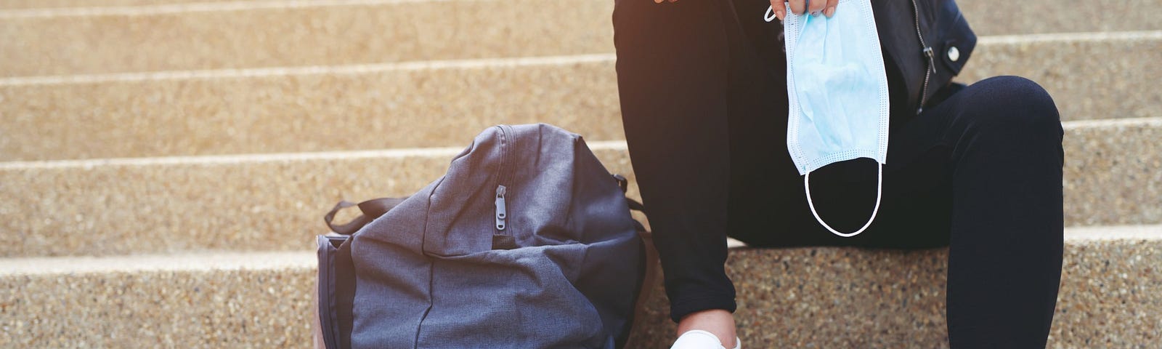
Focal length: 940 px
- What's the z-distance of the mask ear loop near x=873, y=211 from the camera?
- approx. 97.3 centimeters
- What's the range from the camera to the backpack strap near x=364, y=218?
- approx. 100.8 centimeters
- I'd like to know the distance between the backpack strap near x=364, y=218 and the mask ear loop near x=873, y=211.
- approx. 53.6 centimeters
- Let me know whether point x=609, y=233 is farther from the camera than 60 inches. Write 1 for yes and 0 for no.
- 0
